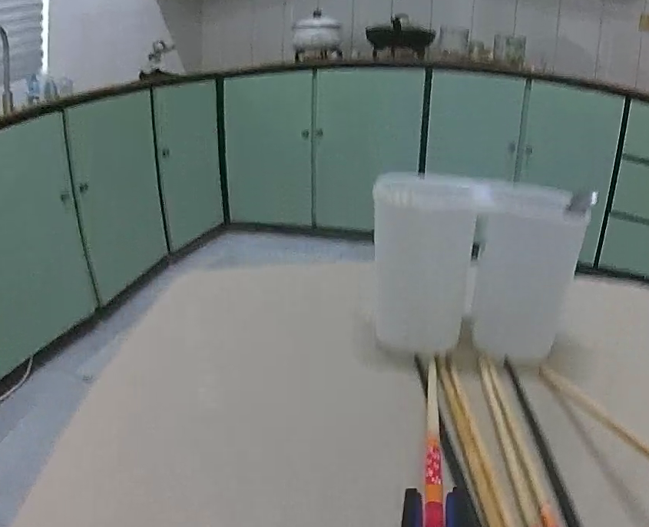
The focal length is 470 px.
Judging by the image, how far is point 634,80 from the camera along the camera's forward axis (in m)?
1.707

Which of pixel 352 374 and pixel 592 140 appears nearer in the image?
pixel 352 374

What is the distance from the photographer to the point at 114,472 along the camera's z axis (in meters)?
0.254

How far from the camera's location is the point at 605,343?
347 millimetres

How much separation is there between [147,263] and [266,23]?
4.830ft

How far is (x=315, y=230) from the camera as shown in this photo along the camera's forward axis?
2089 millimetres

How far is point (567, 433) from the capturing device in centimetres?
25.4

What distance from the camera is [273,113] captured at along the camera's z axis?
1.960 metres

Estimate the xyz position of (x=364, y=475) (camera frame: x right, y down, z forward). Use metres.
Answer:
(0.020, 0.116, 0.241)

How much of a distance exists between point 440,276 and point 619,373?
0.165 m

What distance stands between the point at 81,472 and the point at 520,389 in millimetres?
305

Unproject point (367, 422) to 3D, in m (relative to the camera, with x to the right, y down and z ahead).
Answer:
(0.026, 0.098, 0.281)

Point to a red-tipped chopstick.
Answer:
[431, 442]

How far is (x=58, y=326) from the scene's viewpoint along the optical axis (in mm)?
1359

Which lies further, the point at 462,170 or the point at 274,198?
the point at 274,198

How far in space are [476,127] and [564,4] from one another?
0.879 metres

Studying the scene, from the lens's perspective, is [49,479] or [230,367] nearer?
[49,479]

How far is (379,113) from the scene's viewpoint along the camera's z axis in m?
1.778
